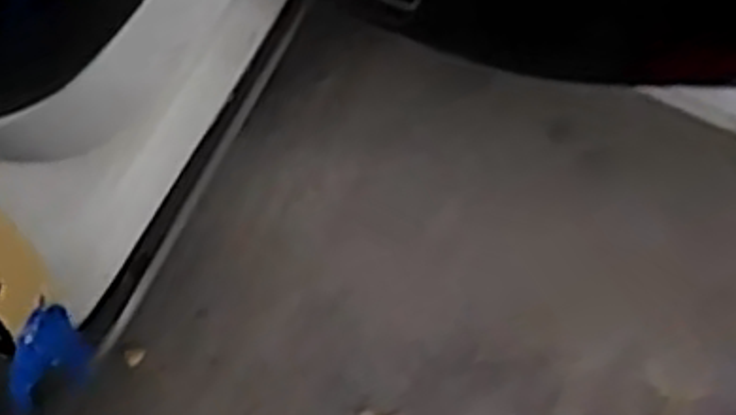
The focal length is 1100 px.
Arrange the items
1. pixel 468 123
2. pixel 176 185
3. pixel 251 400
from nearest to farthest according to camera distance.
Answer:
pixel 176 185, pixel 251 400, pixel 468 123

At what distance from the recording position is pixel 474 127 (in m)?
1.345

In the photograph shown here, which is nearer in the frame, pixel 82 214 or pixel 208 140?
pixel 82 214

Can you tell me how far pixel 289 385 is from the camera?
1.146 metres

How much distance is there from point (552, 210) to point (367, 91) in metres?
0.265

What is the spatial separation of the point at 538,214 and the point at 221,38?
0.468 metres

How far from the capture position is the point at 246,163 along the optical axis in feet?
4.644

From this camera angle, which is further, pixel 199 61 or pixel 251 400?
pixel 251 400

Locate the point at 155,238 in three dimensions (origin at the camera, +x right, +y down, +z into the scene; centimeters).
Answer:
(-17.5, 2.6, 89.5)

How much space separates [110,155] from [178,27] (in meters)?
0.179

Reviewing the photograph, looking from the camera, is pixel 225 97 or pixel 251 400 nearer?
pixel 225 97

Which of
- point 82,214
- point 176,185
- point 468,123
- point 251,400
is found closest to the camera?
point 82,214

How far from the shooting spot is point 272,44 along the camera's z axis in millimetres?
1053

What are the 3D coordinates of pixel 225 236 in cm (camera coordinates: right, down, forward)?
(-18.3, 3.8, 140.2)

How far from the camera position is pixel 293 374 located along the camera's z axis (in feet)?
3.783

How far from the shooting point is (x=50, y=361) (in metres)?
0.658

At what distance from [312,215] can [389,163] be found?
11.7 centimetres

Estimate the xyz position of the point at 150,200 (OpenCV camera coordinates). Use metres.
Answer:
(-0.180, -0.005, 0.895)

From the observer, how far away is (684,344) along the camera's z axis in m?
1.225

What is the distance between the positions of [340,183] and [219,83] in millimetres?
414

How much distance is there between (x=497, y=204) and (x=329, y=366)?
0.301 m

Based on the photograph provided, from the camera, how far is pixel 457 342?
4.076 ft

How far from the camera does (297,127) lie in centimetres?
140.8
